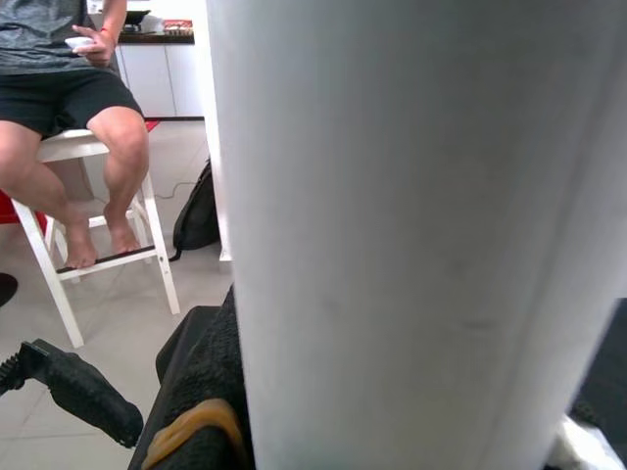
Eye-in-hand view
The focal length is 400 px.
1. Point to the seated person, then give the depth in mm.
(68,98), 1034 mm
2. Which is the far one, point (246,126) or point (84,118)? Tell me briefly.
Of point (246,126) and point (84,118), the camera is farther from point (84,118).
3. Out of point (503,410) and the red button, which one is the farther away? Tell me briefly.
I'd need a view that shows the red button, and this one doesn't.
